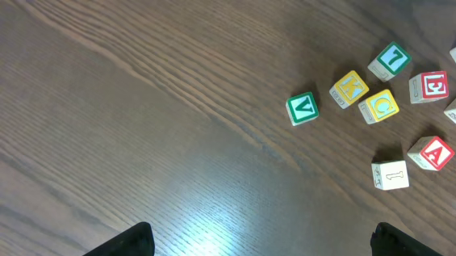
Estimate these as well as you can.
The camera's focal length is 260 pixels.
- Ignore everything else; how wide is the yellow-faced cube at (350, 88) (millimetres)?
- 37 mm.
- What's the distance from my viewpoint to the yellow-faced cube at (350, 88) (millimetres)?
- 302 mm.
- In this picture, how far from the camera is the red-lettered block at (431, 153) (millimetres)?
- 295 mm.
